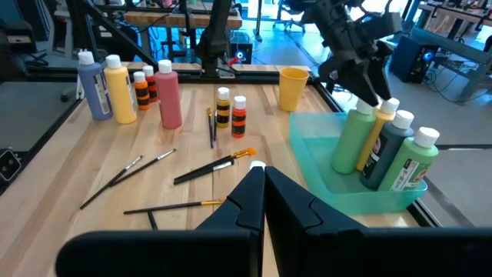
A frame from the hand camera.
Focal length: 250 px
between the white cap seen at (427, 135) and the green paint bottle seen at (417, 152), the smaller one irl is the white cap.
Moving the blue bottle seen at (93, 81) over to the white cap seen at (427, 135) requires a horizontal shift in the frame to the right.
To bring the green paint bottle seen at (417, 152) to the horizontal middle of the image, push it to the left.
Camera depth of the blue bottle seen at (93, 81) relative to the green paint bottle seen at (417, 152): farther.
